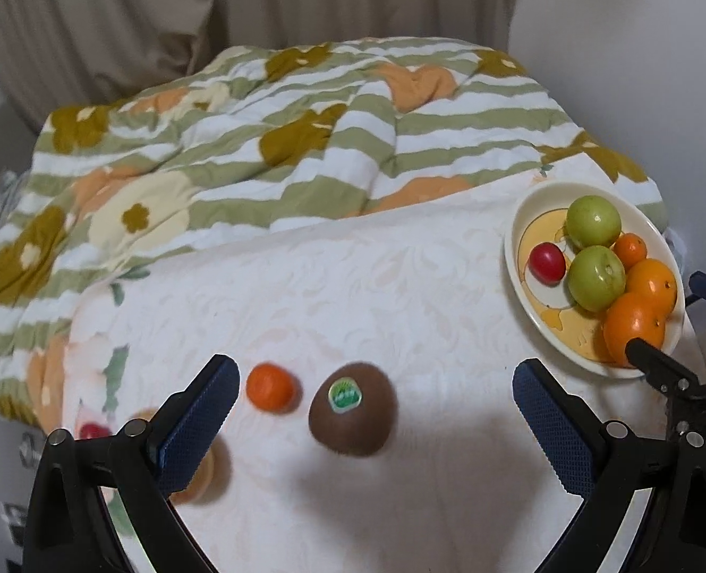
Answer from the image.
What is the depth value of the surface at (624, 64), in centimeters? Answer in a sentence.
The camera's distance to the surface at (624, 64) comes out to 46.8 centimetres.

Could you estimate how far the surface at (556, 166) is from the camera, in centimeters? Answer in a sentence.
From the viewpoint of this photo, the surface at (556, 166) is 31.1 centimetres away.

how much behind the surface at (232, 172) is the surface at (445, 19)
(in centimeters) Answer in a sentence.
Along the optical axis, the surface at (445, 19) is offset behind the surface at (232, 172) by 37.0 centimetres.

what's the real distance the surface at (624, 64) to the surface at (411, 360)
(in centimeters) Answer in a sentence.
The distance separating the surface at (624, 64) and the surface at (411, 360) is roughly 92.9 centimetres.

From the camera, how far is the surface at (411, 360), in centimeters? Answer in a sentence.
The surface at (411, 360) has a depth from the camera of 23.4 centimetres.

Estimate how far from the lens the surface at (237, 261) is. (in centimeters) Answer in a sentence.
In this image, the depth of the surface at (237, 261) is roughly 29.2 centimetres.

